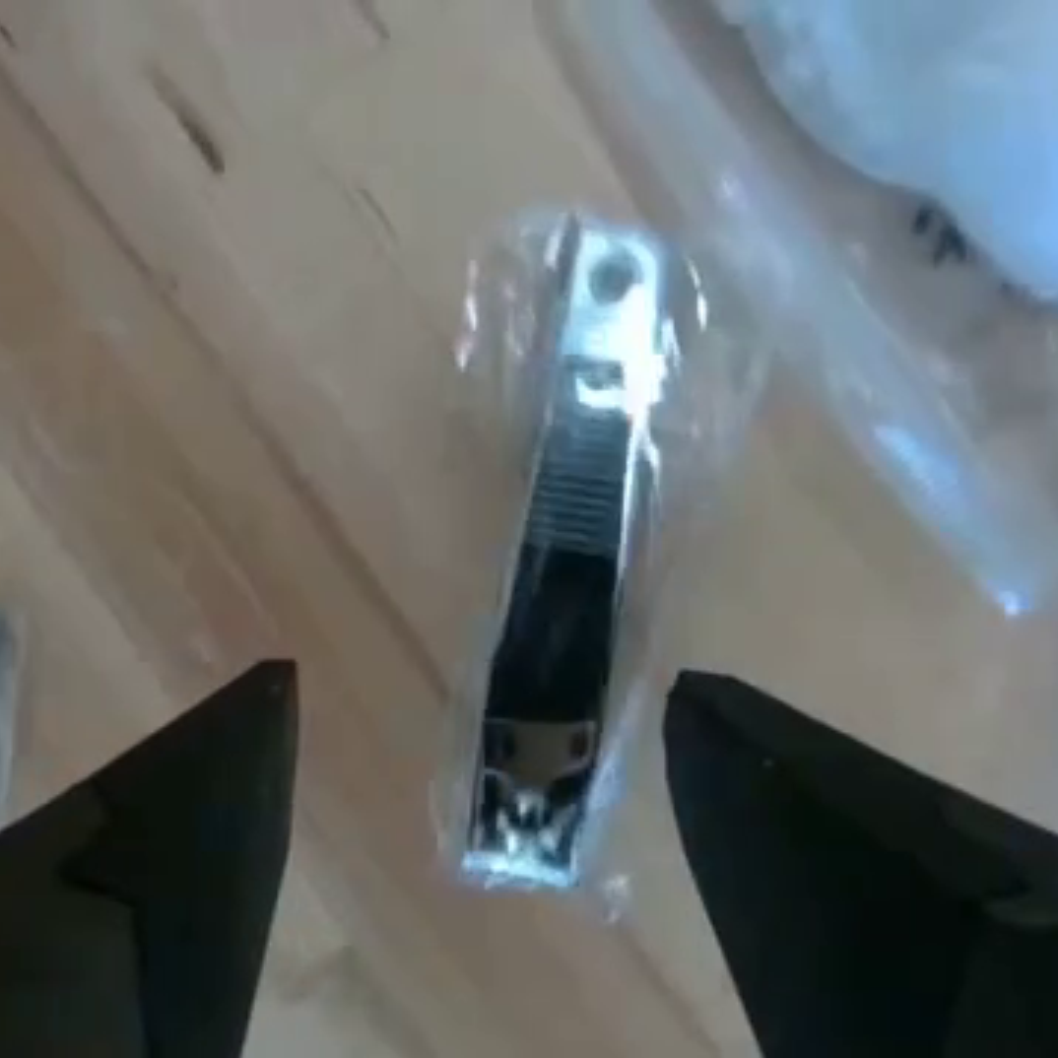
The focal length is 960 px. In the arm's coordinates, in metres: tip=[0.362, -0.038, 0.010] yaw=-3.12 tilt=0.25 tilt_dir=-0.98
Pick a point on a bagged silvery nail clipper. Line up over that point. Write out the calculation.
Bagged silvery nail clipper: pixel (562, 636)
Where the gripper would land: (486, 677)
Error right in the image ~ 0.010 m
Error up in the image ~ 0.005 m
Image right, in the arm's axes = (cos(yaw), sin(yaw)) = (cos(-3.12), sin(-3.12)) = (-1.000, -0.022)
Image up, in the arm's axes = (-sin(yaw), cos(yaw)) = (0.022, -1.000)
Move = error right * image right + error up * image up = 0.010 * (-1.000, -0.022) + 0.005 * (0.022, -1.000) = (-0.010, -0.005) m
Target = tip + move = (0.362, -0.038) + (-0.010, -0.005) = (0.352, -0.043) m
Distance to move = sqrt((-0.010)**2 + (-0.005)**2) = 0.011 m
Lined up already (within 0.02 m)? 0.011 < 0.02, so yes
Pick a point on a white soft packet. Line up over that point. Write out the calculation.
White soft packet: pixel (1056, 149)
Where the gripper would land: (486, 677)
Error right in the image ~ 0.055 m
Error up in the image ~ 0.058 m
Image right, in the arm's axes = (cos(yaw), sin(yaw)) = (cos(-3.12), sin(-3.12)) = (-1.000, -0.022)
Image up, in the arm's axes = (-sin(yaw), cos(yaw)) = (0.022, -1.000)
Move = error right * image right + error up * image up = 0.055 * (-1.000, -0.022) + 0.058 * (0.022, -1.000) = (-0.054, -0.059) m
Target = tip + move = (0.362, -0.038) + (-0.054, -0.059) = (0.308, -0.097) m
Distance to move = sqrt((-0.054)**2 + (-0.059)**2) = 0.080 m
Lined up already (within 0.02 m)? 0.080 >= 0.02, so no
